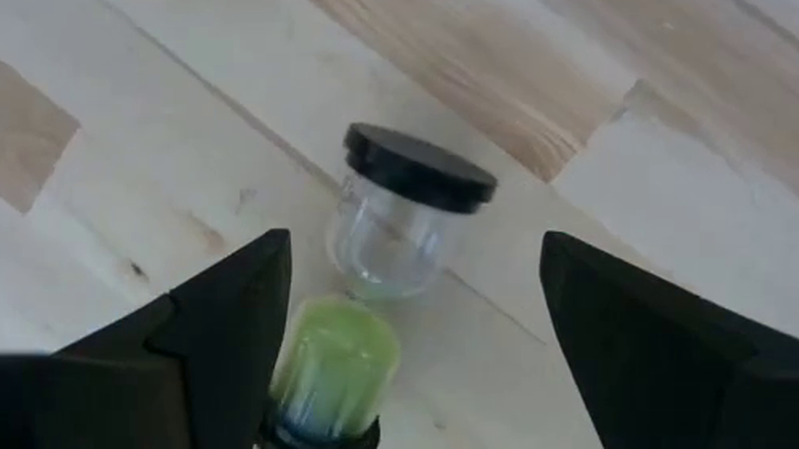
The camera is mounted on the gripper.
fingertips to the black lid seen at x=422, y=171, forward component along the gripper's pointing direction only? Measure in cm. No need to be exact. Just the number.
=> 3
